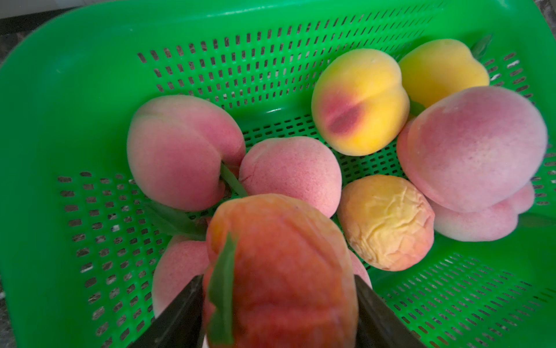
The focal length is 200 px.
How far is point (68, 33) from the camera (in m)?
0.09
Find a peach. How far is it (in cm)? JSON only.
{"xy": [292, 167], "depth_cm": 11.6}
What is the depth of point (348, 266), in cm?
7.1
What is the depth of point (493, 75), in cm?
18.2
